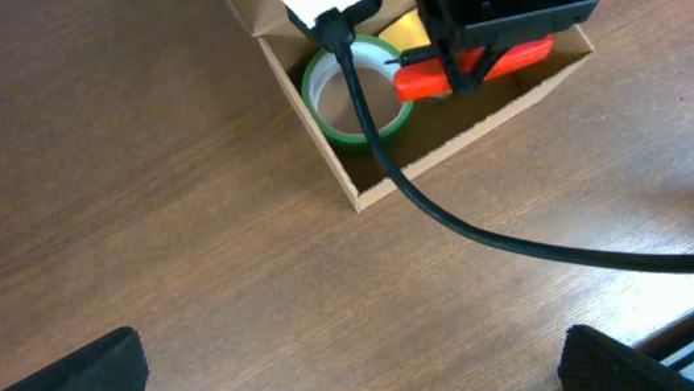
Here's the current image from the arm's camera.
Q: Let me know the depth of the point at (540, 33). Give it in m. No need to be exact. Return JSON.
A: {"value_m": 0.19}
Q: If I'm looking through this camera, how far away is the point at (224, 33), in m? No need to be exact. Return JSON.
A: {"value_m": 0.41}
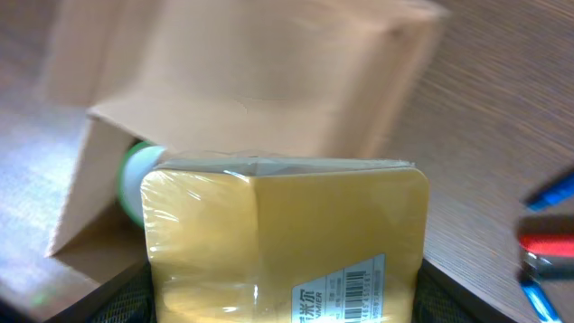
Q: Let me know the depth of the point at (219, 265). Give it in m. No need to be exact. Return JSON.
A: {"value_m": 0.08}
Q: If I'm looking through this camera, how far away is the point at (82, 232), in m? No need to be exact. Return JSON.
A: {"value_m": 0.27}
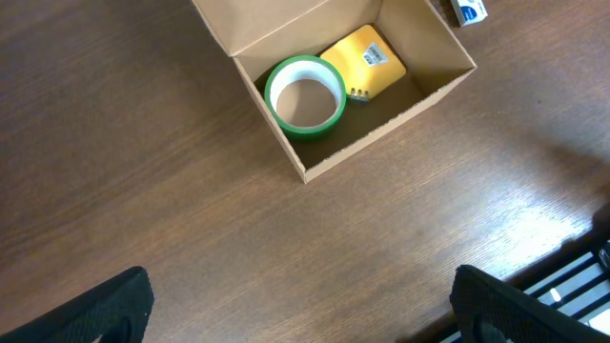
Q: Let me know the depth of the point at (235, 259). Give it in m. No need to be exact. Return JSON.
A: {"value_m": 0.37}
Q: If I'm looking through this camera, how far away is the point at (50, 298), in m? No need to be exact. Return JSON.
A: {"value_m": 0.37}
